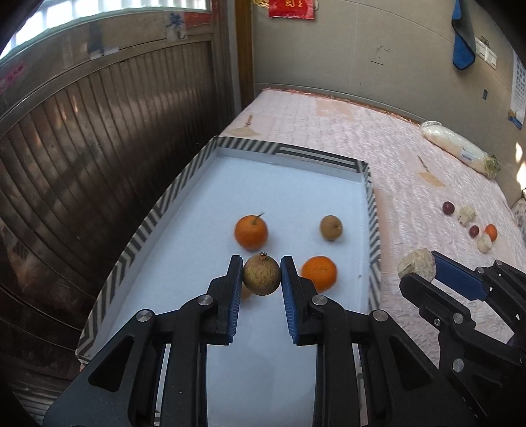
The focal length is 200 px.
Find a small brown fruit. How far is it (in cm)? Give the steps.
Location: (331, 227)
Endpoints: (325, 216), (336, 239)
Span in pixels = sqrt((336 - 325)^2 + (239 - 216)^2) = 25 px
True span ≈ 2.6 cm
Depth = focal length * true span / span in pixels = 200 * 2.6 / 25 = 20.8 cm
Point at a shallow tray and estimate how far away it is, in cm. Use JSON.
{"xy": [184, 177], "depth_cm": 23.0}
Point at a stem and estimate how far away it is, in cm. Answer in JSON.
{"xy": [255, 219], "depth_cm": 18.5}
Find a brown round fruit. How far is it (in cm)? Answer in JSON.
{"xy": [262, 275], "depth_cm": 10.7}
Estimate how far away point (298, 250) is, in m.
0.20
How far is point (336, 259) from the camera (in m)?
0.19
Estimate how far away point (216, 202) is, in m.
0.24
